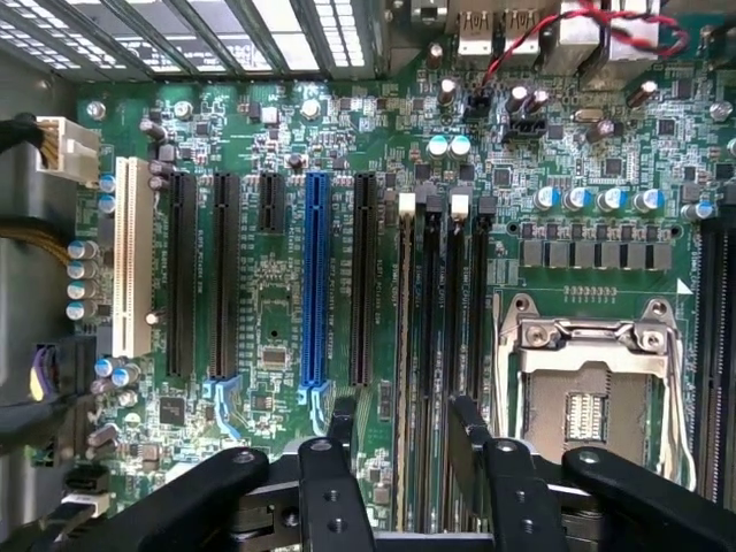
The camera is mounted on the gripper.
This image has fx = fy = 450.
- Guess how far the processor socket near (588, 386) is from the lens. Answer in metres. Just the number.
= 0.187
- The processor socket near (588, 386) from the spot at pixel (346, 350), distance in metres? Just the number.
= 0.102
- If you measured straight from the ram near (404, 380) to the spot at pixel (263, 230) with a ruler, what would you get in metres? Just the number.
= 0.088
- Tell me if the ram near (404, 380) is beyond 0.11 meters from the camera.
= Yes.
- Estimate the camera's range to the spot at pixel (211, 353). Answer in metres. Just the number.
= 0.195
